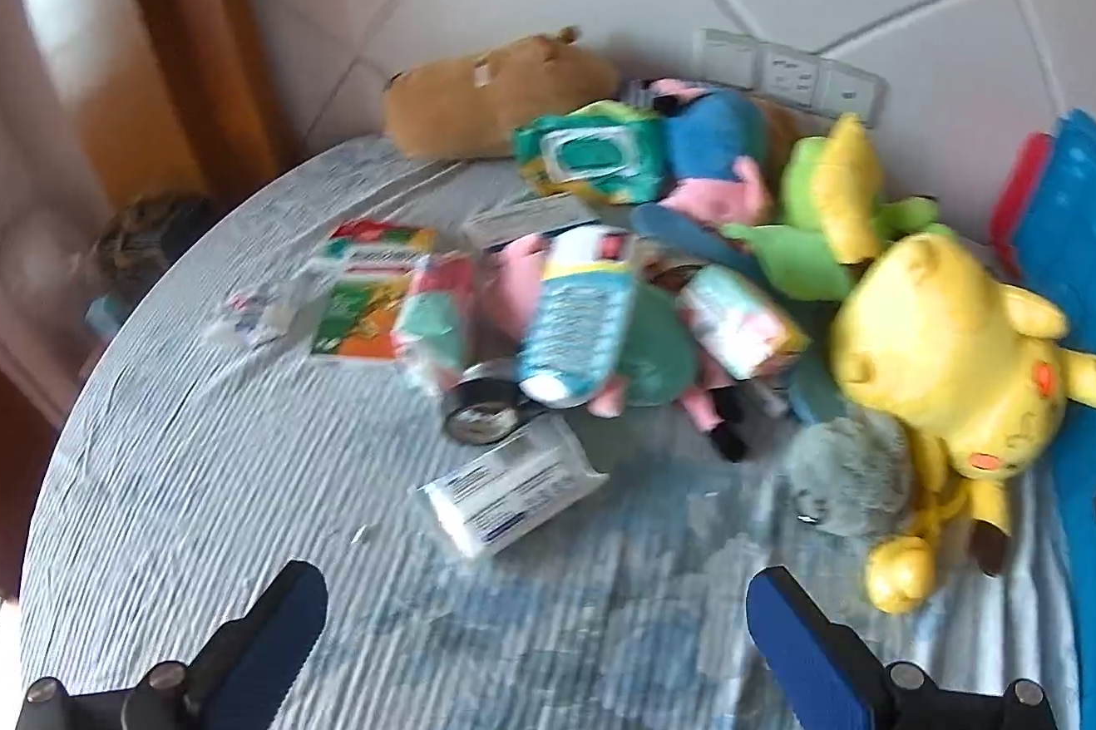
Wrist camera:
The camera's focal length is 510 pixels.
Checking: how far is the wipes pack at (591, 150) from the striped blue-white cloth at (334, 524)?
42.4 cm
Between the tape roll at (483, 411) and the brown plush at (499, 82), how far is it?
38.3 cm
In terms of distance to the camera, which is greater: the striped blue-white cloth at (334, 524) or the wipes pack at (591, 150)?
the wipes pack
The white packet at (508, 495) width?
6.2 cm
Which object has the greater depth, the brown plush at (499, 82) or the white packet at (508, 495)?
the brown plush
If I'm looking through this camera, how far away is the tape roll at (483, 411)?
34.0 cm
